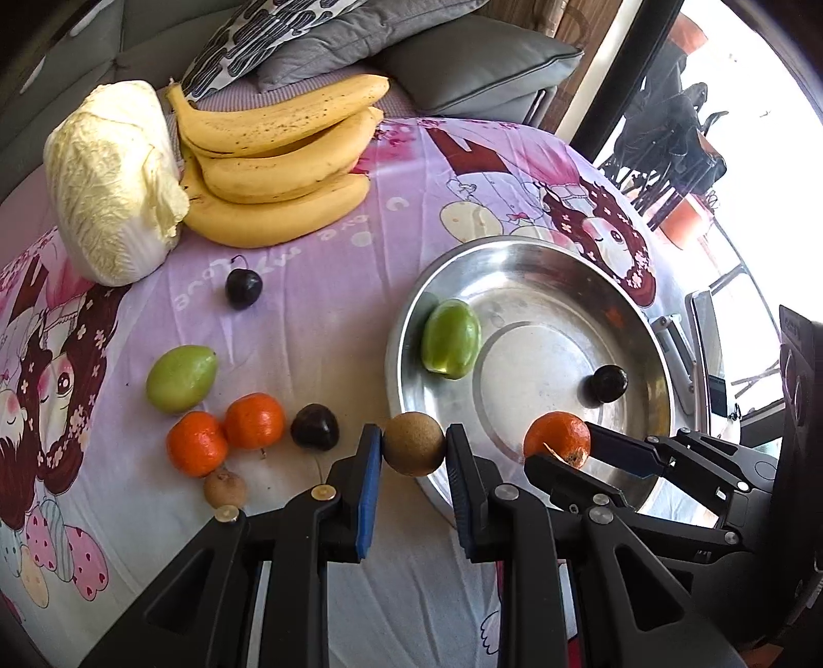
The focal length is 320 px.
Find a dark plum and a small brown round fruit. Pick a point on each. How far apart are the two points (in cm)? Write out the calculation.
Dark plum: pixel (315, 426), depth ≈ 16.7 cm
Small brown round fruit: pixel (414, 451), depth ≈ 11.1 cm
Gap in the image plane ≈ 5.4 cm
Depth gap = 16.7 - 11.1 = 5.6 cm
Straight-line distance = √(gap in the image plane² + depth gap²) = √(5.4² + 5.6²) = 7.8 cm
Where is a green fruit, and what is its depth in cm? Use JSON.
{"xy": [181, 377], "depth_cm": 15.0}
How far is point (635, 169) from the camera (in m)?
0.78
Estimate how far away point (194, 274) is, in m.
0.20
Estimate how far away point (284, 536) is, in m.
0.06
